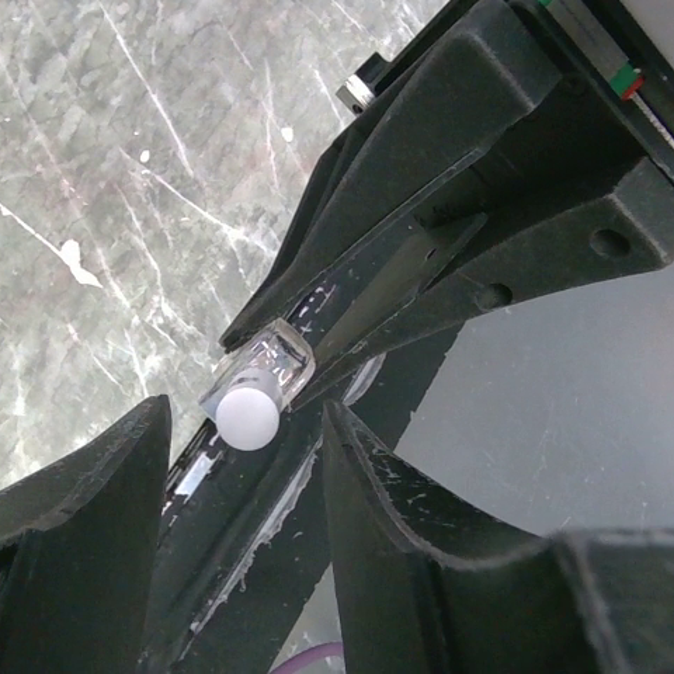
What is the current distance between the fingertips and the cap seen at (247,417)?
0.5 cm.
